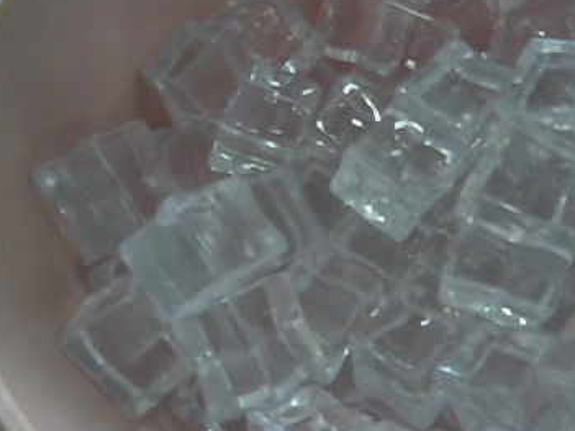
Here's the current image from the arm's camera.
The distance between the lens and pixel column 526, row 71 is 183 mm.
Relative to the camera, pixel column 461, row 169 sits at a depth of 180 mm.
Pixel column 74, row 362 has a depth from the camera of 162 mm.
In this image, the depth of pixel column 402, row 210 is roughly 181 mm.
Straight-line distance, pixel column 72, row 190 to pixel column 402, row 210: 76 mm.
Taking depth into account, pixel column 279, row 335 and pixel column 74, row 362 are 43 mm apart.
